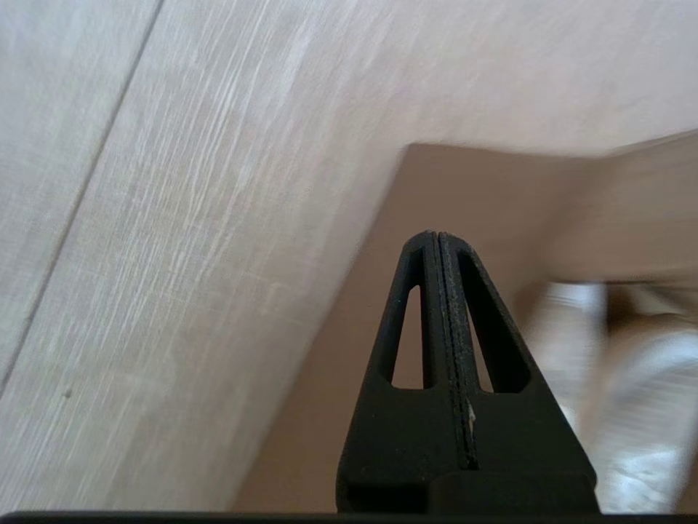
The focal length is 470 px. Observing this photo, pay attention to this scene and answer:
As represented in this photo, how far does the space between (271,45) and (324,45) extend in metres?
0.022

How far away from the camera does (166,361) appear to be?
0.693 ft

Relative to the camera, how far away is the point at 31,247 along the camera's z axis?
182mm

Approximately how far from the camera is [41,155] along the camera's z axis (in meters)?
0.175

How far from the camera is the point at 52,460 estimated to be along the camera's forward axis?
206 mm

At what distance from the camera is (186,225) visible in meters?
0.198

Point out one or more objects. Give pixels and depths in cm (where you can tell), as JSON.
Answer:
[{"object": "cardboard wall", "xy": [366, 321], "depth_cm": 22.3}, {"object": "blurred shoes", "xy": [650, 394]}]

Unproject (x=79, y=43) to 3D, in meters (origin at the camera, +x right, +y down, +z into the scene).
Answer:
(-0.090, -0.074, 0.169)

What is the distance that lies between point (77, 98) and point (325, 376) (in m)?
0.148

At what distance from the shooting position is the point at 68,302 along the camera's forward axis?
19.1cm

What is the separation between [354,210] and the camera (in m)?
0.219

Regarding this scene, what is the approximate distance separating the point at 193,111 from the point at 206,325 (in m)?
0.089

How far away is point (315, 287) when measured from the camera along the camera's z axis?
0.223 m

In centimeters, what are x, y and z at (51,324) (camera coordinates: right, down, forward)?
(-11.3, 2.4, 19.1)

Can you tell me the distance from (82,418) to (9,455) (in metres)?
0.028
